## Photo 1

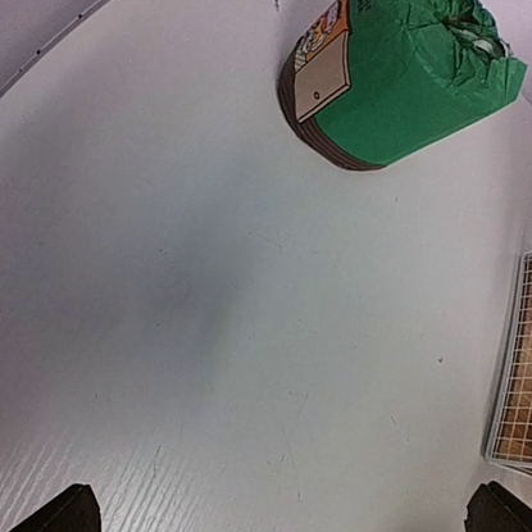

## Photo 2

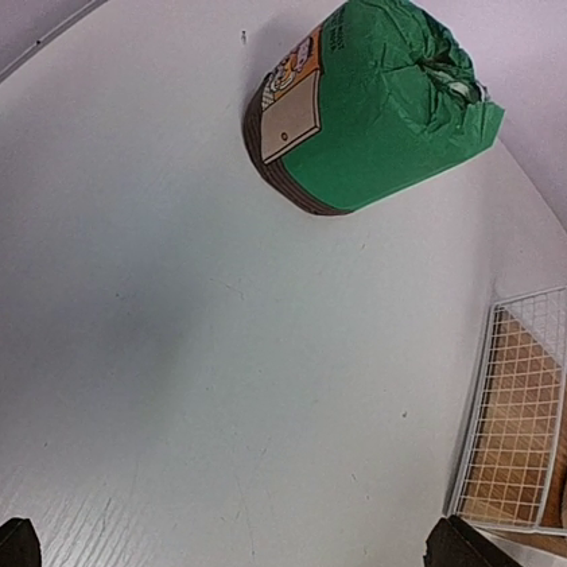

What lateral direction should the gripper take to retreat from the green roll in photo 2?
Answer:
left
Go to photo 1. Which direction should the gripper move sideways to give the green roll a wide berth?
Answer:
left
